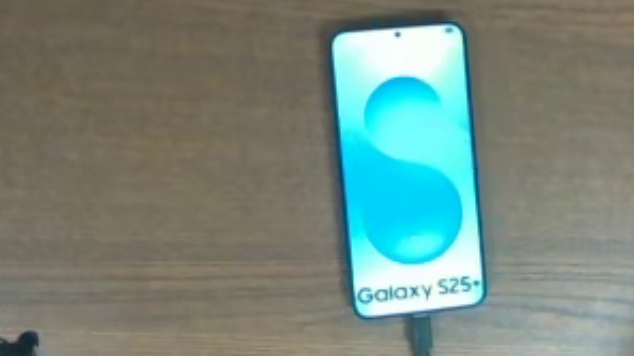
How long is the phone please? Answer: 159 millimetres
Before the grasp: does the phone fit within a 40 millimetres grip aperture? Answer yes or no. Answer: no
Let me know the depth of the phone. Answer: 380 millimetres
